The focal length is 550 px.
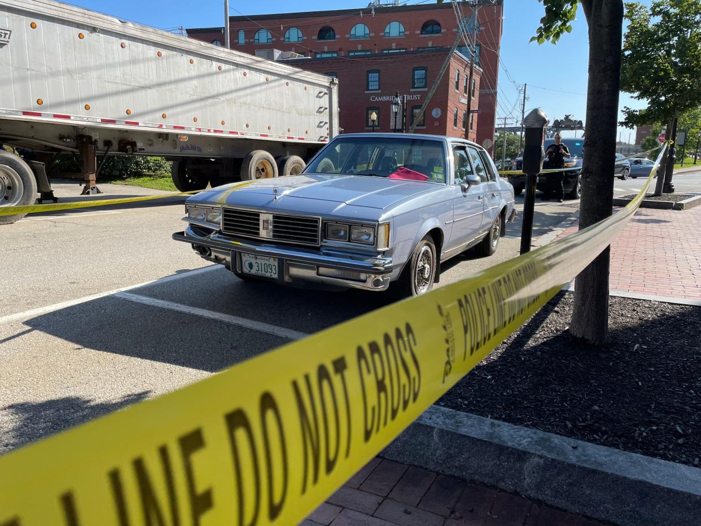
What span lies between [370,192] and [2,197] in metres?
7.86

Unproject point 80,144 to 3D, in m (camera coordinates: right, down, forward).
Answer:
(-5.74, -2.52, 11.73)

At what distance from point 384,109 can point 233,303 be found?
41.3m

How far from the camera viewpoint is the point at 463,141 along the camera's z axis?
6.93 m

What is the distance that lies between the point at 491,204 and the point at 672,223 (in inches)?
269

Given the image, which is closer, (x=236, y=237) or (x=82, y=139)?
(x=236, y=237)

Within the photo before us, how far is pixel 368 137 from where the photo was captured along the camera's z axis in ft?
21.3

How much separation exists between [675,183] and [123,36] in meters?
26.4

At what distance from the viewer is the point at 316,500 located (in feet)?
3.41

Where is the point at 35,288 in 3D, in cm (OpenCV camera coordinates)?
(-326, 26, 571)

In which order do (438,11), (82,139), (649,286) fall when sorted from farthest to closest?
(438,11) → (82,139) → (649,286)

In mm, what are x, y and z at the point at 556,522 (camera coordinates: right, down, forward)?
(893, 1126, 2391)

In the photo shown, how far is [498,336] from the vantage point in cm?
194

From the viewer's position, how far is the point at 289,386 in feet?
3.24

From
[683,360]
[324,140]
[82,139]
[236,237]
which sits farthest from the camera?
[324,140]

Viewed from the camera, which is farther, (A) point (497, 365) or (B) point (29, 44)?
(B) point (29, 44)

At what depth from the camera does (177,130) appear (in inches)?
516

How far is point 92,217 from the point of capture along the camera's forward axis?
11.2m

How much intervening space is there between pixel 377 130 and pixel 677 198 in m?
29.4

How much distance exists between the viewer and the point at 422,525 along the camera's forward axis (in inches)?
93.7

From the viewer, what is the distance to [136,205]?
46.2 ft

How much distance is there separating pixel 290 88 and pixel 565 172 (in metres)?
8.89
